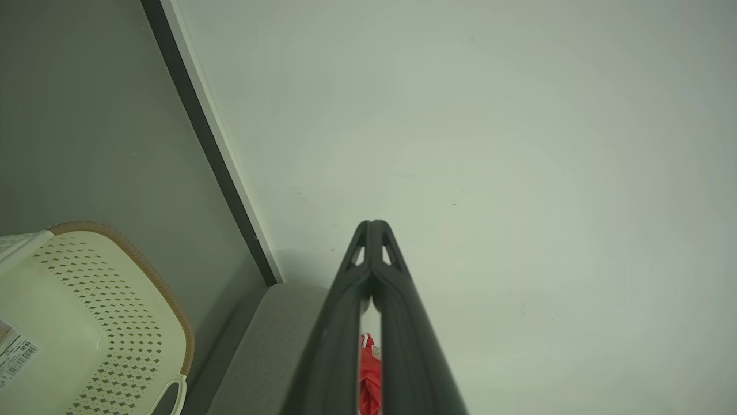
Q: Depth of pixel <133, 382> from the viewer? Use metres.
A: Pixel <133, 382> has a depth from the camera of 0.409 m.
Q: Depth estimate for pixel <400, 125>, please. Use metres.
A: The z-distance from the camera to pixel <400, 125> is 0.607 m.
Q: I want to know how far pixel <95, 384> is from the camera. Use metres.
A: Measured from the camera, pixel <95, 384> is 0.401 m away.
